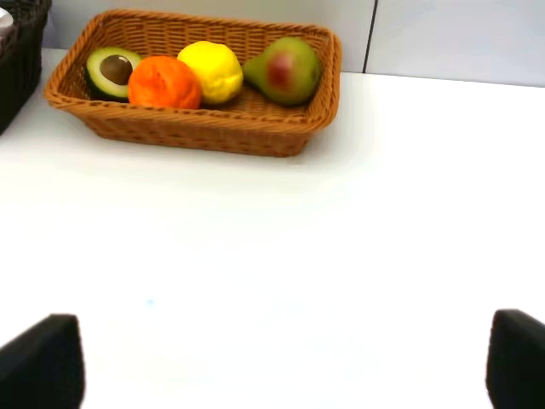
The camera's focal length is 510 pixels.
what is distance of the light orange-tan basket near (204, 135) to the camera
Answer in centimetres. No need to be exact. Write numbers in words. Fifty-one centimetres.
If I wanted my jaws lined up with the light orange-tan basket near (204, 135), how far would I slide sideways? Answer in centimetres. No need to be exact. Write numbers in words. Left by seven centimetres.
